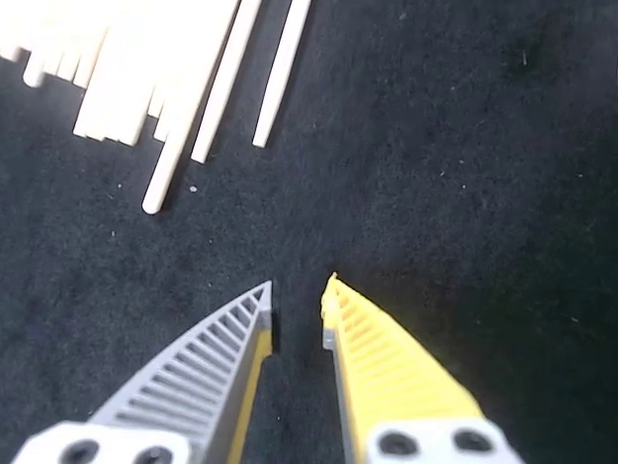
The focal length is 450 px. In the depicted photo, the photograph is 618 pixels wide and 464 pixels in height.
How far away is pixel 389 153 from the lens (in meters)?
0.144

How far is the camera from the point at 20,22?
0.510 ft

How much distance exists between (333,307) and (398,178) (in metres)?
0.049

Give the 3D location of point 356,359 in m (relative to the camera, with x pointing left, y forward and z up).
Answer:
(-0.011, 0.101, -0.028)

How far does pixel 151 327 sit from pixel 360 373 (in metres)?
0.084

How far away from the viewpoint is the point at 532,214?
0.139 metres

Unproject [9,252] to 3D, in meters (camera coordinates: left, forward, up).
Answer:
(0.106, 0.157, -0.007)

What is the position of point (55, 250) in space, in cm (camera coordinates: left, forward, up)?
(8.8, 15.5, -0.7)

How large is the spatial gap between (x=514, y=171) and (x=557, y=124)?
0.019 m

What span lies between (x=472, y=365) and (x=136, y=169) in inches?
4.95

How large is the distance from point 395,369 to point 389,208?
60 mm

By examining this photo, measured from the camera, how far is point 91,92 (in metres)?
0.153

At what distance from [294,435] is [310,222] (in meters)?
0.069

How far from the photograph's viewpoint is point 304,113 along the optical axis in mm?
147

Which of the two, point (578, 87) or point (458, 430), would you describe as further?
point (578, 87)

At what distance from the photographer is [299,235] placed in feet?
0.479

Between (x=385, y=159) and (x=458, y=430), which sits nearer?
(x=458, y=430)

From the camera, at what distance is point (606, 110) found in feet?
0.451

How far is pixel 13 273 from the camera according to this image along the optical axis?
0.514 feet

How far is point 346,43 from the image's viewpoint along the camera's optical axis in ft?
0.478
